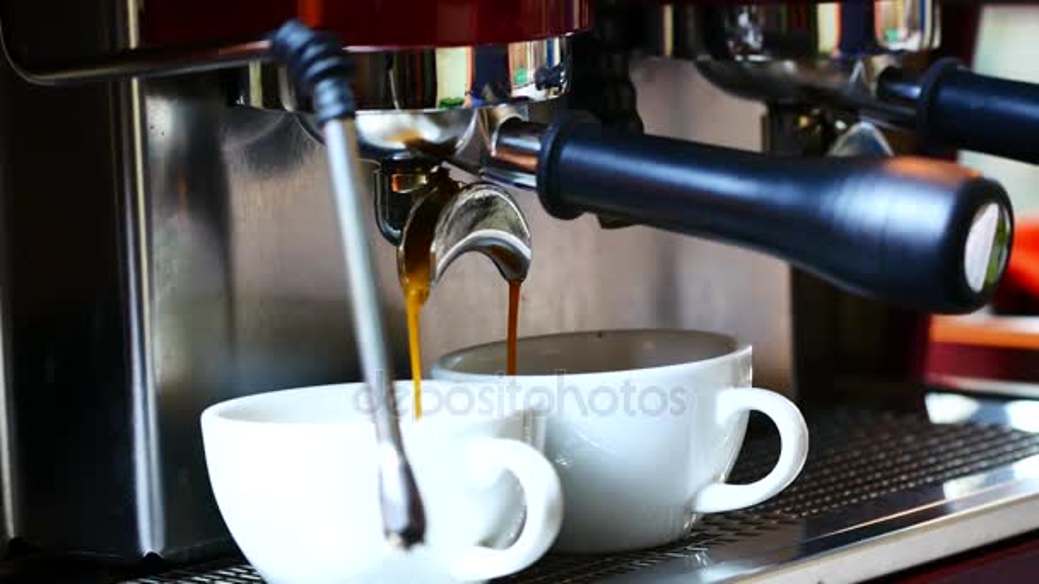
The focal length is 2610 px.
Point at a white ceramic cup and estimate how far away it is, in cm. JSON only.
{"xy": [638, 429], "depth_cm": 76.7}
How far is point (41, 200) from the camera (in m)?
0.79
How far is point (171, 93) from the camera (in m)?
0.78
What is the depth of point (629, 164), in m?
0.70
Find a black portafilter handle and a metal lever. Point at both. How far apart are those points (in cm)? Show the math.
Black portafilter handle: at (797, 210), depth ≈ 65.8 cm
Metal lever: at (359, 267), depth ≈ 63.1 cm
Offset in the image plane ≈ 10.9 cm
Depth offset = 65.8 - 63.1 = 2.7 cm
Total distance = √(offset in the image plane² + depth offset²) = √(10.9² + 2.7²) = 11.2 cm
